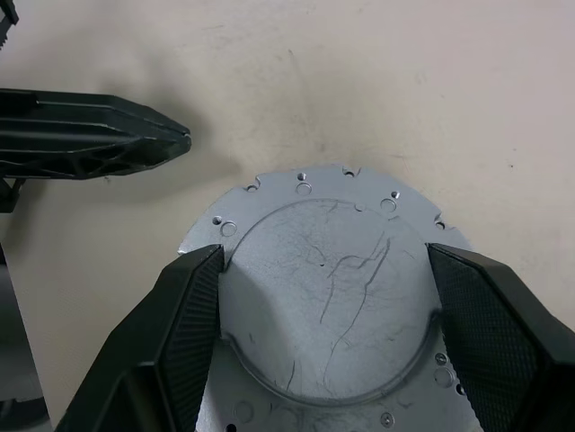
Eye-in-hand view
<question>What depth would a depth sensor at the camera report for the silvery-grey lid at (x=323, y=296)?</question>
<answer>0.090 m</answer>
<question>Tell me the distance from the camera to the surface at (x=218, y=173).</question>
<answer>0.160 m</answer>
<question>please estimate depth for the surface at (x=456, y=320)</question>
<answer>0.081 m</answer>
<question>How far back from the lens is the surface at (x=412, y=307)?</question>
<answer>0.088 m</answer>
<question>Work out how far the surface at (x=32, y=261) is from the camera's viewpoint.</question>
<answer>0.149 m</answer>
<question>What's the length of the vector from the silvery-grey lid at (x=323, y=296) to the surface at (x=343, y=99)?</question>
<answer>0.121 m</answer>
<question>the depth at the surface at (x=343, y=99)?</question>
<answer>0.178 m</answer>
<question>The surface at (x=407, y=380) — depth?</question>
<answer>0.081 m</answer>
